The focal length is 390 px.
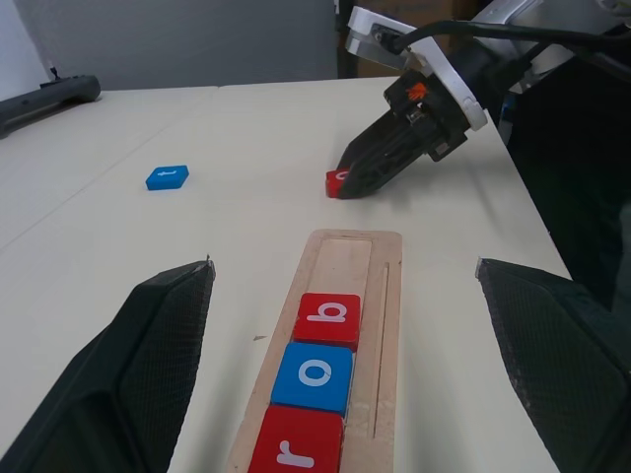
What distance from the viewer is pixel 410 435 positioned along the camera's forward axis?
0.144 meters

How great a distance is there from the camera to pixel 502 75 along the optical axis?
0.809 ft

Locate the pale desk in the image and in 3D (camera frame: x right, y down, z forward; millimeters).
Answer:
[196, 246], at (-78, 5, 254)

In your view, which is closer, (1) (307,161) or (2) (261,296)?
(2) (261,296)

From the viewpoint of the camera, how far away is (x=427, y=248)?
0.233 meters

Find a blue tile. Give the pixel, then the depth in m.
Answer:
[168,175], 0.327 m

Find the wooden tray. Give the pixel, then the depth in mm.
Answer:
(341, 264), 218 mm

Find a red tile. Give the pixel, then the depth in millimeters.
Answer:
(336, 182), 286 millimeters

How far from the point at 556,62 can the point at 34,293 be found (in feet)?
1.155

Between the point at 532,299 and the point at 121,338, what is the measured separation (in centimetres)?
7.9

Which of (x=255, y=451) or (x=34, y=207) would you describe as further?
(x=34, y=207)

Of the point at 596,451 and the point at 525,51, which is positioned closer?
the point at 596,451

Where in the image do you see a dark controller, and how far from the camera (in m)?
[44,99], 0.549 m

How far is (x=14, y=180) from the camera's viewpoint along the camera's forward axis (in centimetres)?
37.5

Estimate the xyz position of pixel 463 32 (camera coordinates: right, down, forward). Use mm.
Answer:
(83, -117, 216)

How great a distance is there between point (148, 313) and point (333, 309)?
11.9 cm

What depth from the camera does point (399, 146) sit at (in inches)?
10.41

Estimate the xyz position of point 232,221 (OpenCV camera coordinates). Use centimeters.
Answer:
(-6.0, -1.3, 27.5)

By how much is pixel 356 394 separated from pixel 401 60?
0.215 metres

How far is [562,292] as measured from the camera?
0.074m

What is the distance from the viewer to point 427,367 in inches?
6.58

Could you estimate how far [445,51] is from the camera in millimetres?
258
